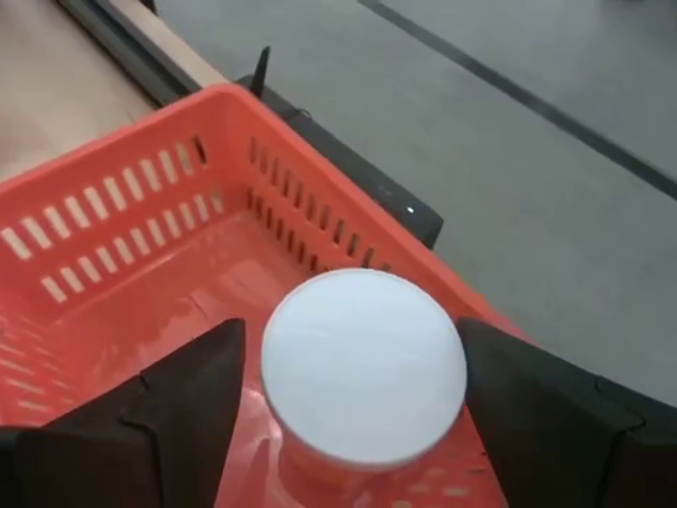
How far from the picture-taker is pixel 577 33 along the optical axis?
1894 millimetres

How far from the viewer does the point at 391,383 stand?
0.303 ft

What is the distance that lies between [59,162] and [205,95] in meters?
0.054

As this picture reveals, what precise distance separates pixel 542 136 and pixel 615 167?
0.766 feet

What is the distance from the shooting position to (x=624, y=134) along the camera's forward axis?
1555 mm

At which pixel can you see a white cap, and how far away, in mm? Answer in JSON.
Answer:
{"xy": [364, 363], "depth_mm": 94}

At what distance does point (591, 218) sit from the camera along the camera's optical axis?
1.336 m

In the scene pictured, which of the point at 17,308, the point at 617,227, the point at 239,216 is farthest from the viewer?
the point at 617,227

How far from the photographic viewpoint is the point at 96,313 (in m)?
0.171

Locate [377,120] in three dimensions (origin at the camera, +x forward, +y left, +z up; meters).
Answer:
(1.511, -0.124, 0.436)

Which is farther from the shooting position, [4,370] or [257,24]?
[257,24]

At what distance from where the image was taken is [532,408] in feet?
0.253

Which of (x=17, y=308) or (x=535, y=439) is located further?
(x=17, y=308)

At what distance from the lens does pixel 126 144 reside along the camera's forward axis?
0.495 ft

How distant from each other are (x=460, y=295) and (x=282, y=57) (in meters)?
1.734

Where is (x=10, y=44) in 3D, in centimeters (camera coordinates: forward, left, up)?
(26.2, 19.9, 12.7)

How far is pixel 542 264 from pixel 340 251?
1192 mm

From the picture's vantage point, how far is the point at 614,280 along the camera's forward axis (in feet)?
3.990
